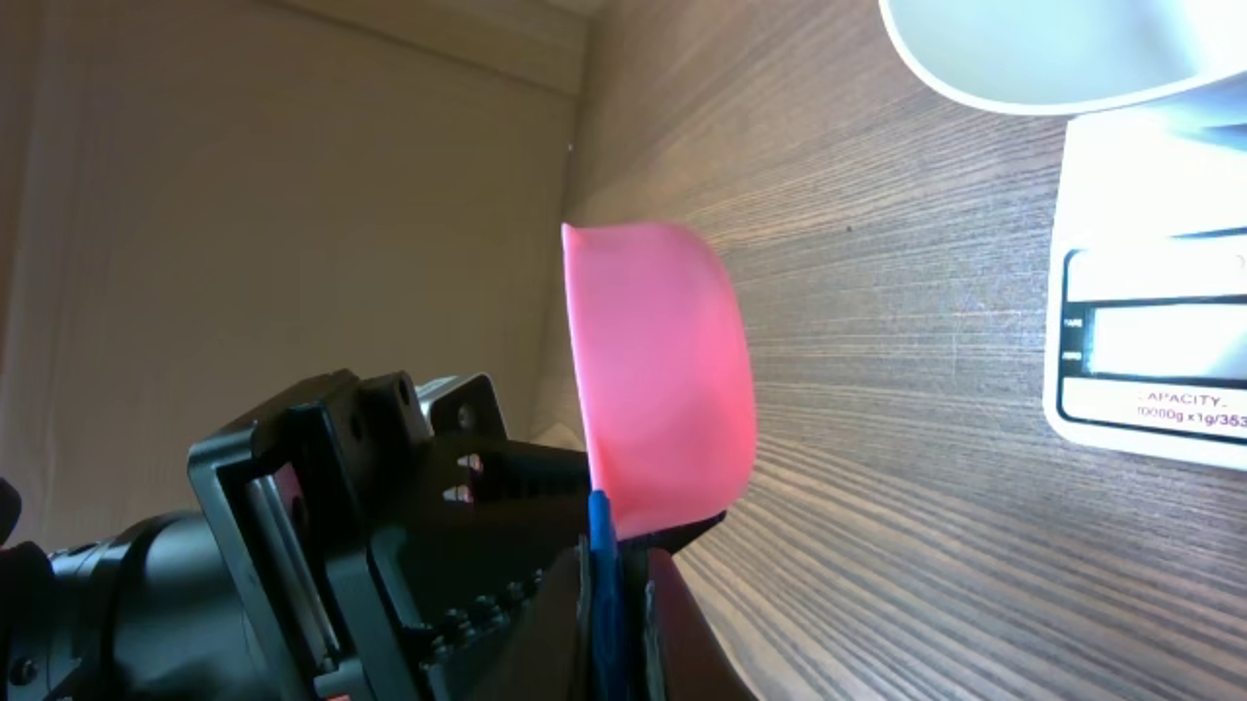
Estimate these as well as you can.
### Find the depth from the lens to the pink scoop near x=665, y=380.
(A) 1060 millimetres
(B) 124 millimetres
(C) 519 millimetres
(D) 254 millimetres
(B)

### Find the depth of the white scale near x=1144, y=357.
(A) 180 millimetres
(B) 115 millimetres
(A)

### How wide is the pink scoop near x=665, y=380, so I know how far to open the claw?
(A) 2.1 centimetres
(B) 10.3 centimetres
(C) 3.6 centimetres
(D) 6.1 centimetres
(C)

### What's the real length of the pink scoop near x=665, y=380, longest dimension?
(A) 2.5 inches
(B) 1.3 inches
(A)

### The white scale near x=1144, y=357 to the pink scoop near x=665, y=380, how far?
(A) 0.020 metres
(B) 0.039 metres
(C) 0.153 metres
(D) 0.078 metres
(C)

